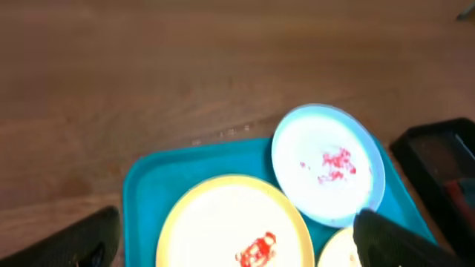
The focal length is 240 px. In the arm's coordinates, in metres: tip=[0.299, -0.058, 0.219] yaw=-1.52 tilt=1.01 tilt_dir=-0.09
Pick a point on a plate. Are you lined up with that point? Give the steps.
Plate: pixel (234, 225)
Going straight down, the gripper lands at: (196, 257)
Offset right in the image ≈ 0.047 m
Offset up in the image ≈ 0.038 m
Image right, in the arm's axes = (cos(yaw), sin(yaw)) = (cos(-1.52), sin(-1.52)) = (0.051, -0.999)
Image up, in the arm's axes = (-sin(yaw), cos(yaw)) = (0.999, 0.051)
Move = offset right · image right + offset up · image up = 0.047 · (0.051, -0.999) + 0.038 · (0.999, 0.051) = (0.040, -0.045) m
Target = tip + move = (0.299, -0.058) + (0.040, -0.045) = (0.339, -0.103) m
Length of the move = √(0.040² + (-0.045)²) = 0.060 m
Lined up (within 0.02 m)? 0.060 ≥ 0.02, so no
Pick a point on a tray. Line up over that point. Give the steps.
Tray: pixel (168, 171)
Going straight down, the gripper lands at: (196, 257)
Offset right in the image ≈ -0.047 m
Offset up in the image ≈ 0.105 m
Image right, in the arm's axes = (cos(yaw), sin(yaw)) = (cos(-1.52), sin(-1.52)) = (0.051, -0.999)
Image up, in the arm's axes = (-sin(yaw), cos(yaw)) = (0.999, 0.051)
Move = offset right · image right + offset up · image up = -0.047 · (0.051, -0.999) + 0.105 · (0.999, 0.051) = (0.102, 0.052) m
Target = tip + move = (0.299, -0.058) + (0.102, 0.052) = (0.401, -0.006) m
Length of the move = √(0.102² + 0.052²) = 0.114 m
Lined up before moving (within 0.02 m)? 0.114 ≥ 0.02, so no
